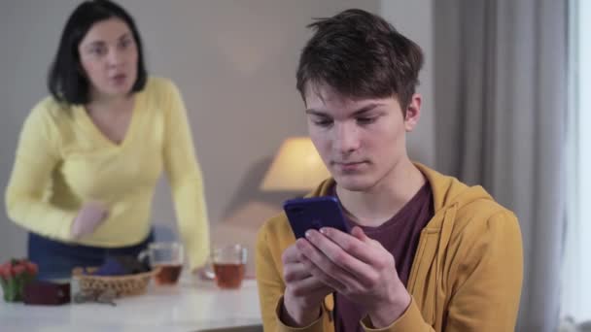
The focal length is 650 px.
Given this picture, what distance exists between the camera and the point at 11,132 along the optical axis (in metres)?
1.84

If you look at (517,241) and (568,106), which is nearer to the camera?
(517,241)

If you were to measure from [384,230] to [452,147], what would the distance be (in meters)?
0.99

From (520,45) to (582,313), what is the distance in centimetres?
67

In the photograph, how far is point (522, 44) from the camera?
1.63 m

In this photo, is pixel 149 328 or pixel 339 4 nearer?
pixel 149 328

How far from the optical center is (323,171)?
2115 millimetres

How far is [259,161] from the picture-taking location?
2.06 metres

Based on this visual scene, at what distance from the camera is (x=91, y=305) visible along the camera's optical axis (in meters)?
1.63

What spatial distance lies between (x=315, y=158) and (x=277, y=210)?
0.21 metres

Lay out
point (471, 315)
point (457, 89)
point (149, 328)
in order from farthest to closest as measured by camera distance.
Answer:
point (457, 89) → point (149, 328) → point (471, 315)

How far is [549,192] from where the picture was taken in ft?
5.18

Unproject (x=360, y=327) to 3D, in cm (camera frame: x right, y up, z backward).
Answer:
(10, -24, -97)

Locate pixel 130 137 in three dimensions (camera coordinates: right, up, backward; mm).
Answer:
(-469, 82, -1846)

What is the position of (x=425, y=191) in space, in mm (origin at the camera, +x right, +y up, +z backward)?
(203, -40, -1013)

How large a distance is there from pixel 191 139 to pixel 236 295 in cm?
50

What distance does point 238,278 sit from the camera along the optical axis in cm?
182

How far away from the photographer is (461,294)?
910mm

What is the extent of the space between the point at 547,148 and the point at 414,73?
786 millimetres

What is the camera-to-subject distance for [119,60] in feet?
6.08

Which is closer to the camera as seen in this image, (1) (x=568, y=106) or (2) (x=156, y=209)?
(1) (x=568, y=106)

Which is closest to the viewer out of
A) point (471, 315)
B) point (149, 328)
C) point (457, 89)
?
point (471, 315)

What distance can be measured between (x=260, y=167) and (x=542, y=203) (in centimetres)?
86
